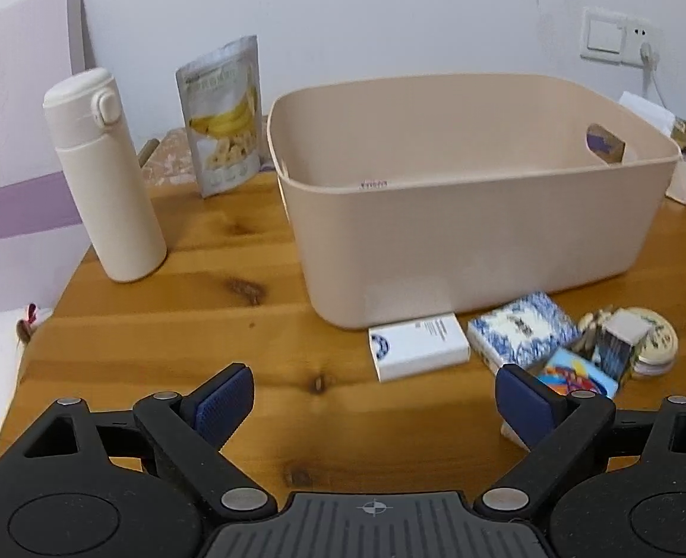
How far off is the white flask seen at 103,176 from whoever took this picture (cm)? 30 cm.
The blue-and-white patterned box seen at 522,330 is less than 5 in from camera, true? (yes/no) No.
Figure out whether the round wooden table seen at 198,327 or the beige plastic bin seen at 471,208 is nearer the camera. The beige plastic bin.
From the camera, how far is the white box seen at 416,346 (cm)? 27 cm.
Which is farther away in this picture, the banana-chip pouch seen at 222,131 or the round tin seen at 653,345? The banana-chip pouch.
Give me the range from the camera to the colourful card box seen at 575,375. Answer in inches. 9 in.
